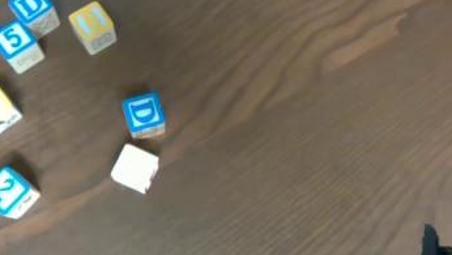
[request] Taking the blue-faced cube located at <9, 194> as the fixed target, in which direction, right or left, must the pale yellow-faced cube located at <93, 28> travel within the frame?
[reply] Left.
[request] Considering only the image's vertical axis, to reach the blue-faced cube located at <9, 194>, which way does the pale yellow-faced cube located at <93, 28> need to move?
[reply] Down.
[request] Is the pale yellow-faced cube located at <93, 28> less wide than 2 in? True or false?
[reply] True.
